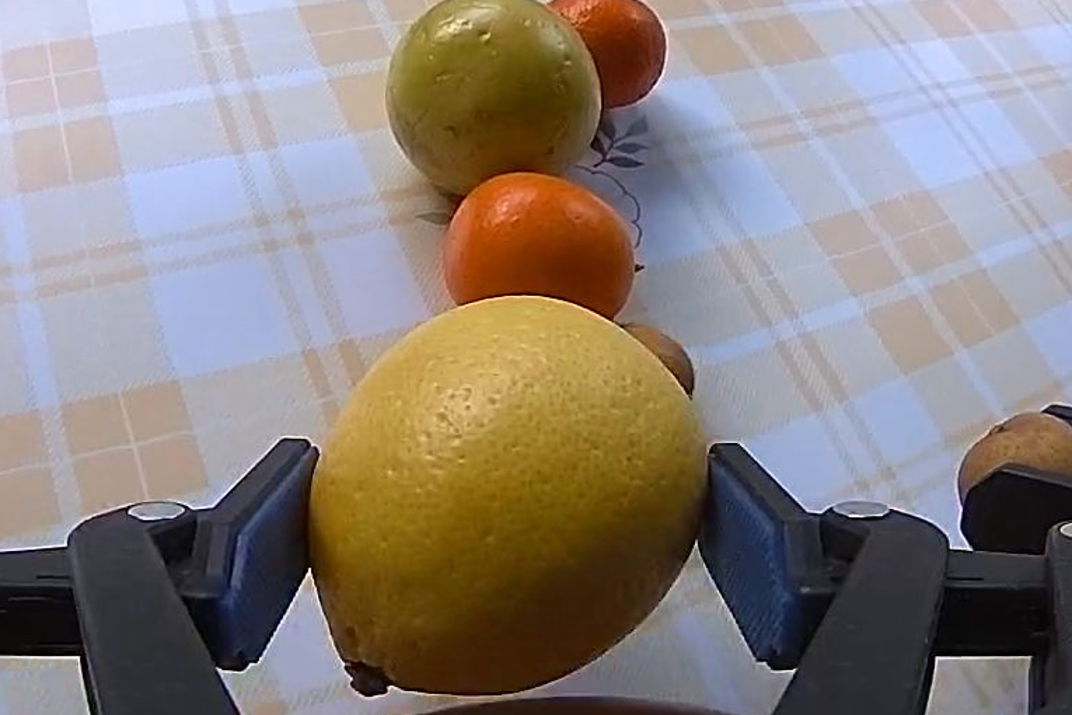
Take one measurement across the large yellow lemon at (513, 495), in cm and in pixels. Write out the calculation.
Real size: about 4.9 cm
Edge pixels: (310, 495), (704, 495)
Apparent size = 704 - 310 = 394 px
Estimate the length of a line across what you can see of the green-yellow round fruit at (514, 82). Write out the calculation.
Real size: about 4.7 cm
Edge pixels: (387, 115), (595, 61)
Apparent size = sqrt((595 - 387)^2 + (115 - 61)^2) = 215 px
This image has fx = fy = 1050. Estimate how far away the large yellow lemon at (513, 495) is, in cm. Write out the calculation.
Distance = focal length * real size / apparent size = 1050 * 4.9 / 394 = 13.1 cm
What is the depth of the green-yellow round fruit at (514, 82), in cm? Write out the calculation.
Distance = focal length * real size / apparent size = 1050 * 4.7 / 215 = 23.0 cm
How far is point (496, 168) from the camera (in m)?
0.224
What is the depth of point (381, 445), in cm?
12.6
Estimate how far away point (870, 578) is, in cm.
8.8
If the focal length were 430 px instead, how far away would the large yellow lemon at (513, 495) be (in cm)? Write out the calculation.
Distance = focal length * real size / apparent size = 430 * 4.9 / 394 = 5.3 cm
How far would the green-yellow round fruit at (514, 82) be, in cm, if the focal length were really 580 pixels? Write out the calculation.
Distance = focal length * real size / apparent size = 580 * 4.7 / 215 = 12.7 cm
